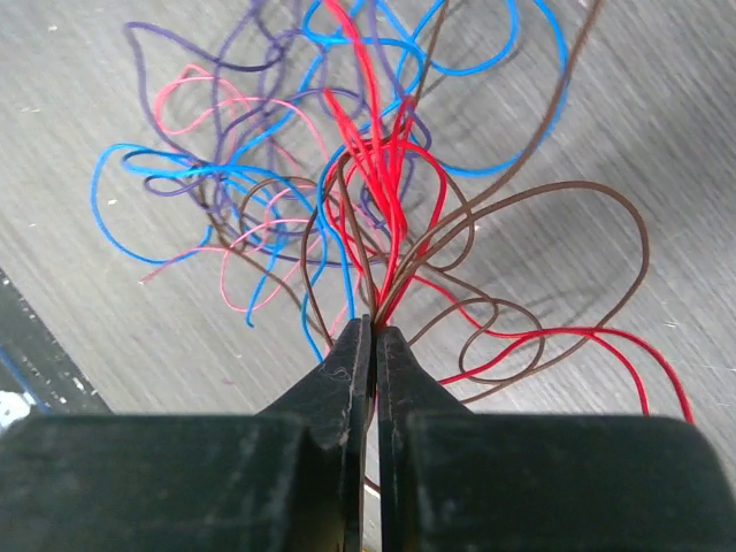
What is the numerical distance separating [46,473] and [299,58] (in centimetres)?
21.8

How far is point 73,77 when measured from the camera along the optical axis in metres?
0.277

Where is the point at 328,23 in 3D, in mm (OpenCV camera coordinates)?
(-17, -107, 211)

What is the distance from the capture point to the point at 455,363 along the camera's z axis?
0.236 metres

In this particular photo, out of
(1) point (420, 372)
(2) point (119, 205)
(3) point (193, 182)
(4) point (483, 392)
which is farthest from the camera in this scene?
(2) point (119, 205)

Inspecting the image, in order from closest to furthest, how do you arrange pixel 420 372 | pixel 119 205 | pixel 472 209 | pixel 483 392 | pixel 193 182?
1. pixel 420 372
2. pixel 472 209
3. pixel 483 392
4. pixel 193 182
5. pixel 119 205

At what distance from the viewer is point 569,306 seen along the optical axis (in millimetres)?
206

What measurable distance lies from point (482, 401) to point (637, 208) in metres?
0.108

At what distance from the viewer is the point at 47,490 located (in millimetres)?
32

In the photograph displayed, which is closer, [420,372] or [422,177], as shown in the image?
[420,372]

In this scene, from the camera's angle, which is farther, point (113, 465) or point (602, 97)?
point (602, 97)

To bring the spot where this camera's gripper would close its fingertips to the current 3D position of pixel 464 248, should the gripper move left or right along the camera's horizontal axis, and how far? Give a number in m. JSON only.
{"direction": "right", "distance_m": 0.040}

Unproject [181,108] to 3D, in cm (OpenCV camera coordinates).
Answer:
(-9.5, -8.5, 25.4)

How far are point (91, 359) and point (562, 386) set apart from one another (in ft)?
1.005

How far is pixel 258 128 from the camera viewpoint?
240 mm

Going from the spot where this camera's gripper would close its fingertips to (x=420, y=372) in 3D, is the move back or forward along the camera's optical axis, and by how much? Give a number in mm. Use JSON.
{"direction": "back", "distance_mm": 46}

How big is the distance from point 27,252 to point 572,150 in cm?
34.5

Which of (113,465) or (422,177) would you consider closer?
(113,465)

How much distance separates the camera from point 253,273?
26.8 centimetres

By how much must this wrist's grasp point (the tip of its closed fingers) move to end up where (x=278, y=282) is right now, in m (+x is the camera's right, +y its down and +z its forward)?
(-0.048, -0.014, 0.114)

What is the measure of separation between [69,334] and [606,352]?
33.9cm

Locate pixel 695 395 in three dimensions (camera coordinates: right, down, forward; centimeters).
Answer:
(13.3, 4.9, 19.7)

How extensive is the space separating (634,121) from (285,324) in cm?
18.8

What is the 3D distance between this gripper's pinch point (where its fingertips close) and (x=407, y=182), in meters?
0.092

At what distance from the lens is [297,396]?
9.0 centimetres

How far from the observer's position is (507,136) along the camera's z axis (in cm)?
19.6

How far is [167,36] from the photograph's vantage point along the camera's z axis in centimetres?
24.5
